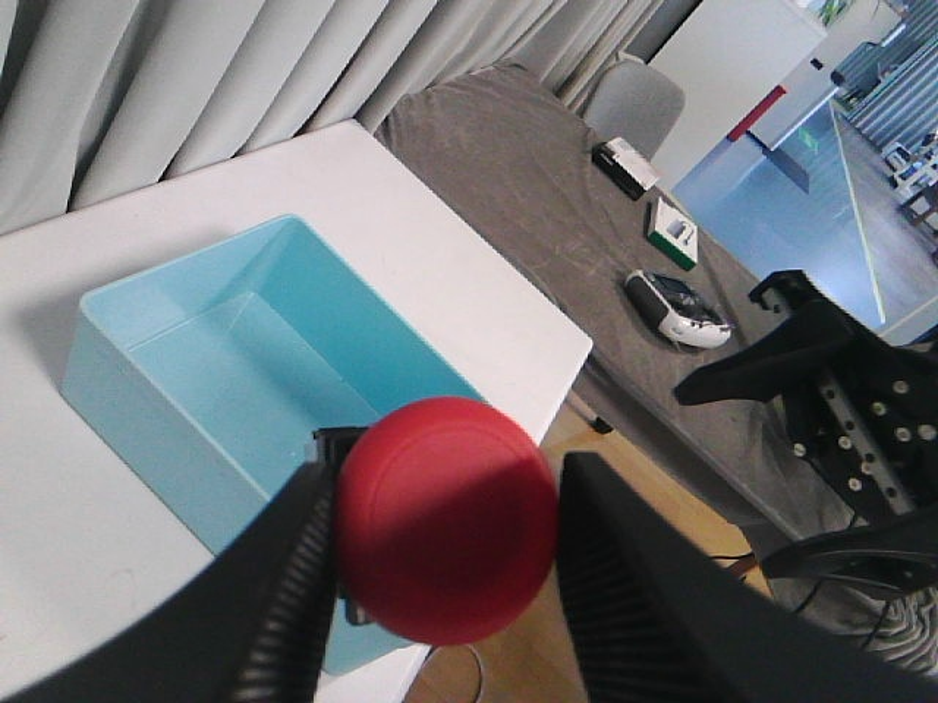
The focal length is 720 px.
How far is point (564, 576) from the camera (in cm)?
11.3
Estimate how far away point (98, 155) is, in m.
0.638
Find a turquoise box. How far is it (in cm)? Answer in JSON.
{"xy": [252, 343], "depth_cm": 67.4}
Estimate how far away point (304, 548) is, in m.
0.093
